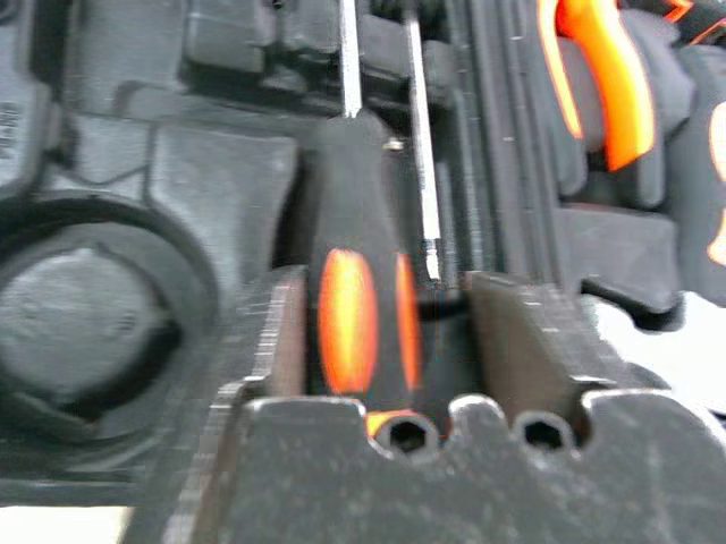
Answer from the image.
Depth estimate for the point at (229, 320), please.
around 2.7 inches
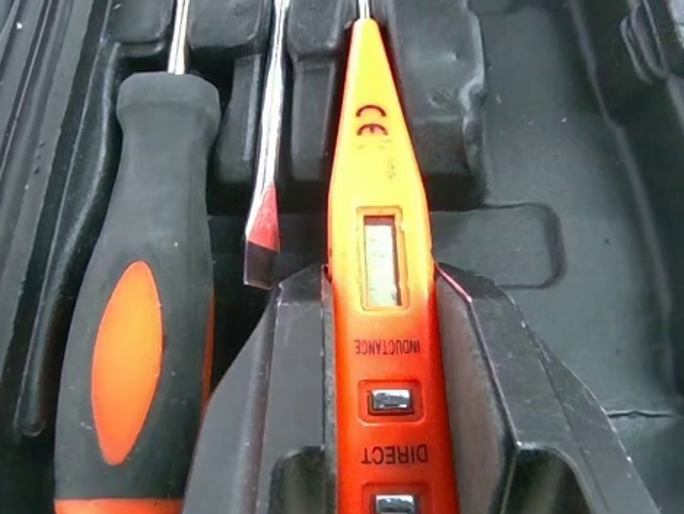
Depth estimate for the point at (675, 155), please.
around 4.4 inches
